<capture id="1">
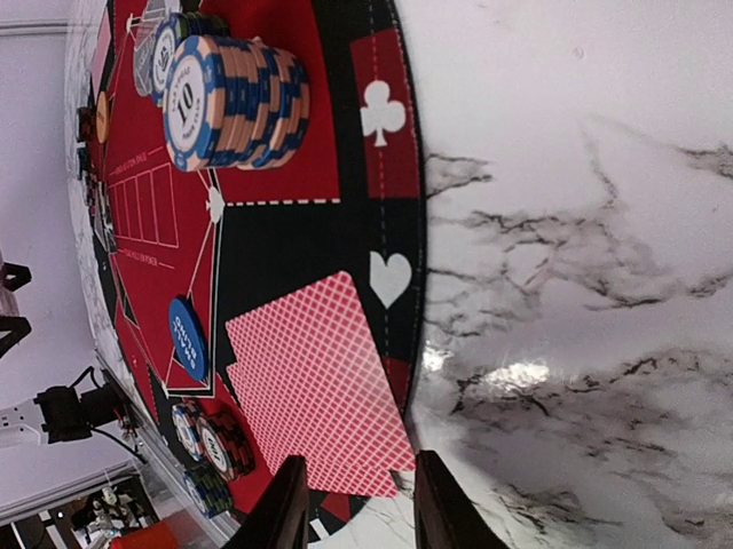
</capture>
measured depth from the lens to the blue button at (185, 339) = 206 mm
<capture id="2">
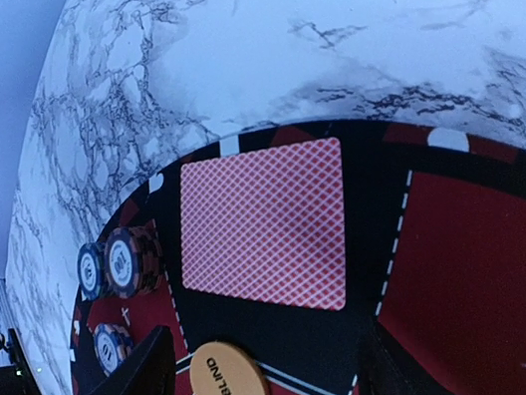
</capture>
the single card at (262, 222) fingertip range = 56 mm
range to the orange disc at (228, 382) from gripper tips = 67 mm
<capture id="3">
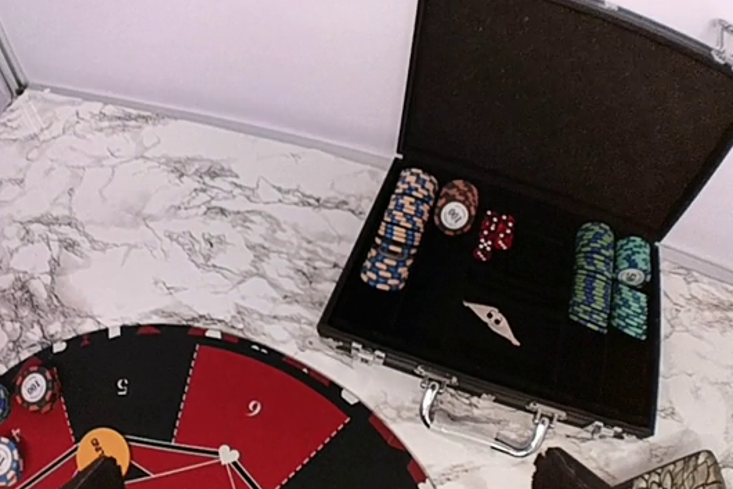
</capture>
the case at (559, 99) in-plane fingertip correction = 199 mm to the right and 42 mm up
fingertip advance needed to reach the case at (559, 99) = 316 mm
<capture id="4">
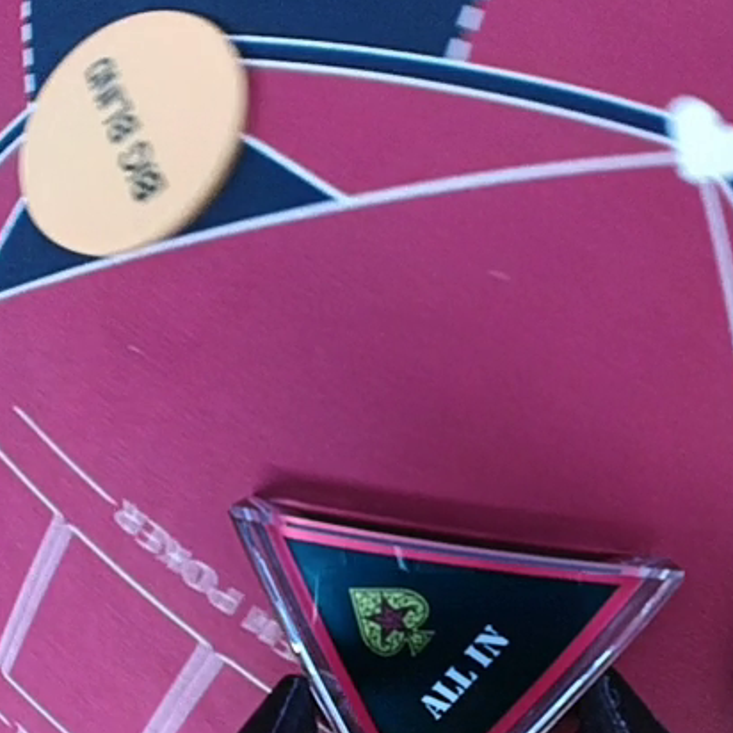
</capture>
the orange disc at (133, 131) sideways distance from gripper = 56 mm to the left
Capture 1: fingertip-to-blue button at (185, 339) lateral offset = 96 mm to the left
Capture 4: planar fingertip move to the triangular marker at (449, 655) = 0 mm to the left and 11 mm up
